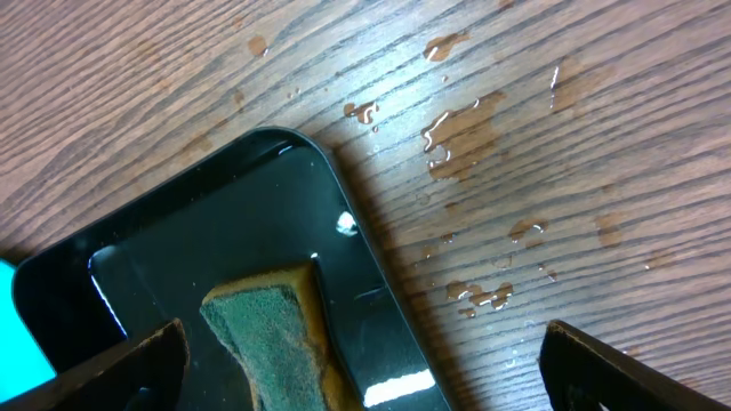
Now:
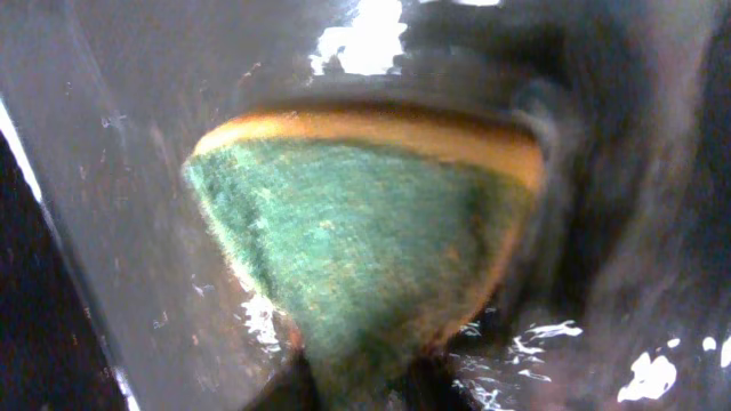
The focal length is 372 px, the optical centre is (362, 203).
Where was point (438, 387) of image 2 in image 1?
on the gripper
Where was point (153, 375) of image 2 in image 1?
out of view
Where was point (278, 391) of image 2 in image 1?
on the gripper
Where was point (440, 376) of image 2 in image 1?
on the gripper
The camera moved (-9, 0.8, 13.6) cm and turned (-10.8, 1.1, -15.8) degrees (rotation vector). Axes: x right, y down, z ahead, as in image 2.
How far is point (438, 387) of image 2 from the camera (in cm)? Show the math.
Match in image 1: it moves with the camera, so can't triangulate
Estimated depth ~ 6.1 cm
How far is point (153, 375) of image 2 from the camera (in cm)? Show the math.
Match in image 1: out of view, so can't triangulate
Estimated depth ~ 12.4 cm
